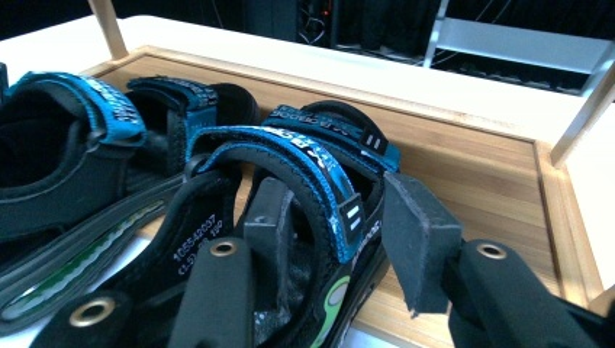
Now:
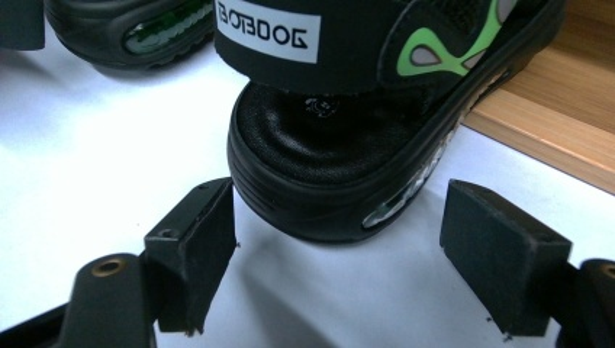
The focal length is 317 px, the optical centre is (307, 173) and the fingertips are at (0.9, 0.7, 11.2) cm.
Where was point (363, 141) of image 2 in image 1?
out of view
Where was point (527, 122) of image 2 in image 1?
[387, 319]
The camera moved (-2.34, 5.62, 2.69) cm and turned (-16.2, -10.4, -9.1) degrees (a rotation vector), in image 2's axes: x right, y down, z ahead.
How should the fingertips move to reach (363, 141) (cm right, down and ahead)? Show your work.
Same point in image 1: out of view, so can't triangulate
Depth ≈ 8.2 cm
Right of the camera = (x − centre x) × depth ÷ focal length = (363 − 307) × 8.2 ÷ 317 = 1.4 cm
Down from the camera = (y − centre y) × depth ÷ focal length = (141 − 173) × 8.2 ÷ 317 = -0.8 cm
Offset = (right, down, depth) − fingertips = (1.4, -0.8, 8.2) − (0.9, 0.7, 11.2) = (0.5, -1.5, -3.0) cm
Would closing now pinch that exact spot? no
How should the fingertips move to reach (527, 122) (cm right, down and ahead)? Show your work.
Same point in image 1: (387, 319)
Lens distortion: small
Without the rotation = (387, 319) rotated by (16.2, 10.4, 9.1) degrees = (424, 240)
Disparity in y = 240 − 122 = 118 px
Pixels from centre = 240 − 173 = 67 px
Depth = (focal length × move down − pixels from centre × move ahead) ÷ disparity = (317 × 5.62 − 67 × 2.69) ÷ 118 = (1781.54 − 180.23) ÷ 118 = 1601.31 ÷ 118 = 13.6 cm
Right of the camera ≈ 9.6 cm
Down from the camera ≈ -2.2 cm
Offset = (right, down, depth) − fingertips = (9.6, -2.2, 13.6) − (0.9, 0.7, 11.2) = (8.7, -2.9, 2.4) cm
Would closing now pinch that exact spot? no
